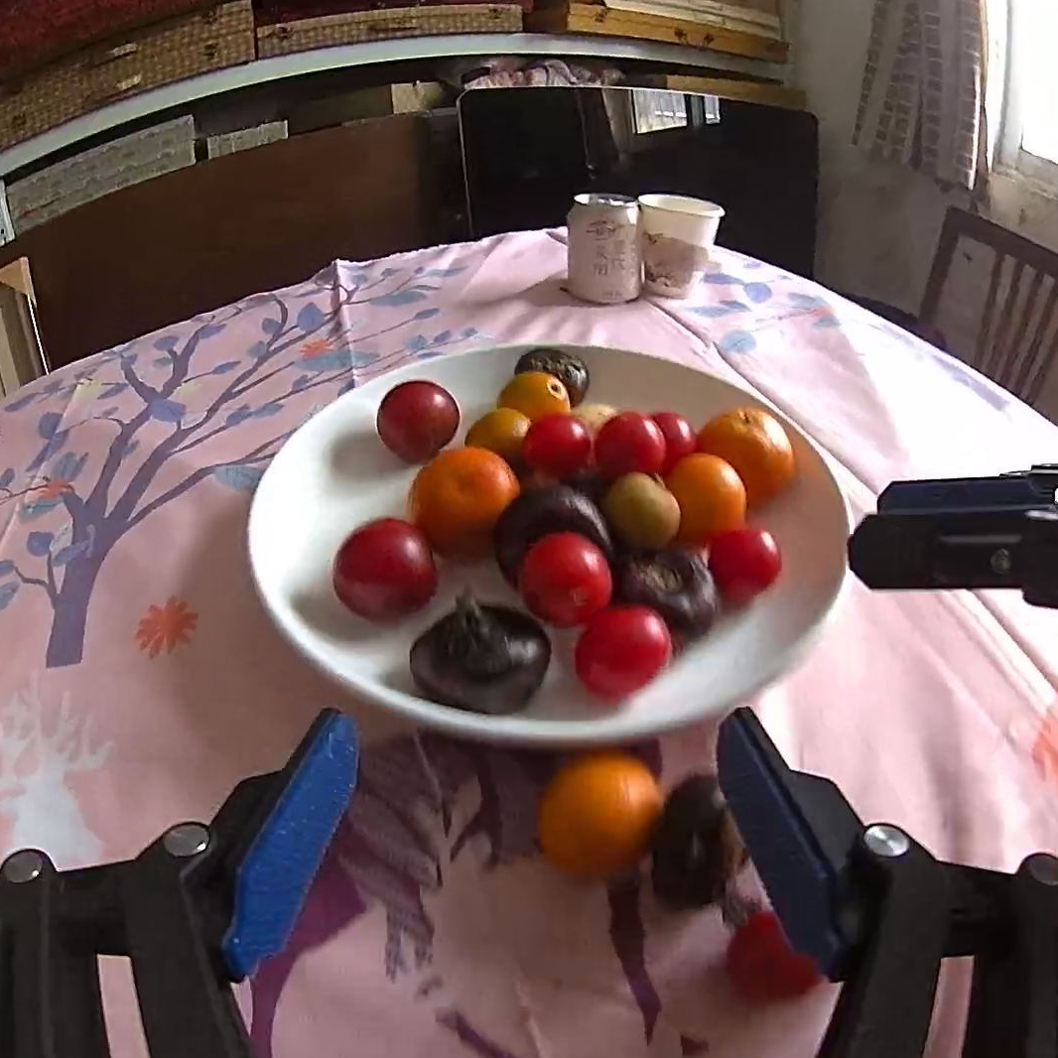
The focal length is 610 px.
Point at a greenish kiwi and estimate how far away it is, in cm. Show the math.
Position in the image: (641, 507)
Opposite edges: (613, 484), (671, 541)
Size in the image = √((671 − 613)² + (541 − 484)²) = 81 px
True size ≈ 3.1 cm
Depth = focal length × true size ÷ size in the image = 610 × 3.1 ÷ 81 = 23.3 cm
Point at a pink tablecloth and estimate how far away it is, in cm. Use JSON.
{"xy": [169, 546], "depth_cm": 27.2}
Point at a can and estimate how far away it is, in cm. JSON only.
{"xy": [602, 246], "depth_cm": 44.9}
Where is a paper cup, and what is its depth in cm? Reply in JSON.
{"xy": [676, 242], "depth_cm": 45.5}
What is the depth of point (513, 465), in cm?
25.7
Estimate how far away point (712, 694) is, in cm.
18.8
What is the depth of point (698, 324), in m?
0.45
